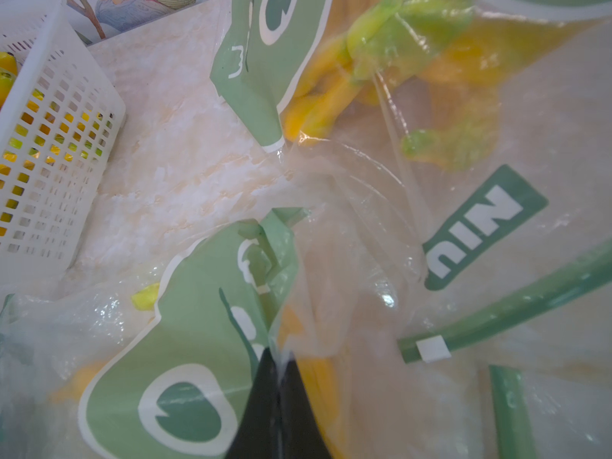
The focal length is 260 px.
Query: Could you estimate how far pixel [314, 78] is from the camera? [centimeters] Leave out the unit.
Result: 13.8
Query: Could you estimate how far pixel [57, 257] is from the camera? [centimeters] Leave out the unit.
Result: 22.3
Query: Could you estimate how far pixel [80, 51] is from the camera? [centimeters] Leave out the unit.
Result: 21.2
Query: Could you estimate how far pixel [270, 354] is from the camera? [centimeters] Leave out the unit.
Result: 8.8
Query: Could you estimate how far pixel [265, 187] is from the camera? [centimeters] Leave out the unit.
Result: 21.5
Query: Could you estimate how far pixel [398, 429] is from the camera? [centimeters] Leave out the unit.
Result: 15.6
